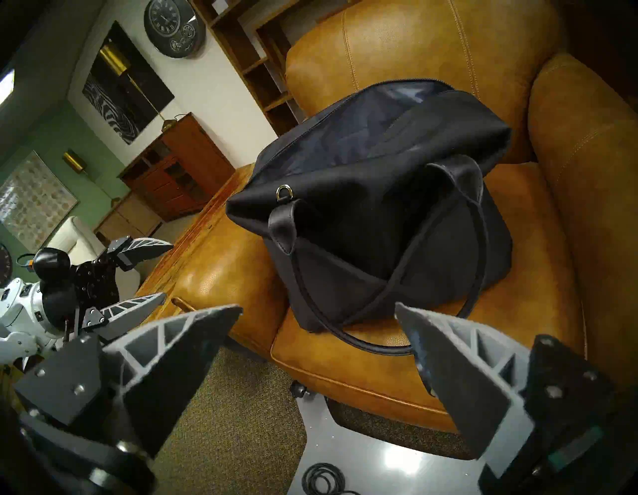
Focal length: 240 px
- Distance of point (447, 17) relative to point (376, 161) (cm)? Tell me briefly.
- About 52.5 cm.
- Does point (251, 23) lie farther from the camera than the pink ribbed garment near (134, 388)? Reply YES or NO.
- I don't see a pink ribbed garment.
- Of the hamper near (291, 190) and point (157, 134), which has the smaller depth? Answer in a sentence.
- No hamper in view, so I can't say.
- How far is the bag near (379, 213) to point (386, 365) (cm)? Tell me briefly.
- Close to 25.5 cm.
